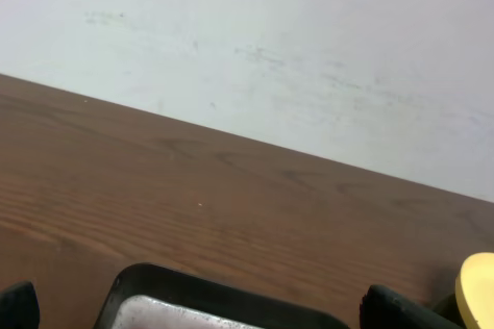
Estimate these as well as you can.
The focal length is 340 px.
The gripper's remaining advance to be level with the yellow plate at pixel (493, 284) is 8.3 in.
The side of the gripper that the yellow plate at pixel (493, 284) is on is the right.
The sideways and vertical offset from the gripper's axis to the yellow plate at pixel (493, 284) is 12.7 in right and 7.5 in down.
